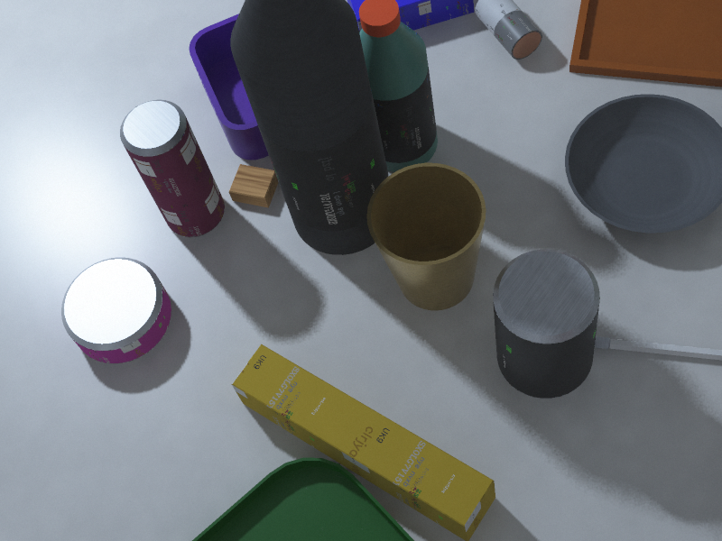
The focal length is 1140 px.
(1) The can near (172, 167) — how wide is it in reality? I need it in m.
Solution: 0.052 m
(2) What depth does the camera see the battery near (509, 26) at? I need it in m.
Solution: 1.008 m
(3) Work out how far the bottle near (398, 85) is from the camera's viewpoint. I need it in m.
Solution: 0.882 m
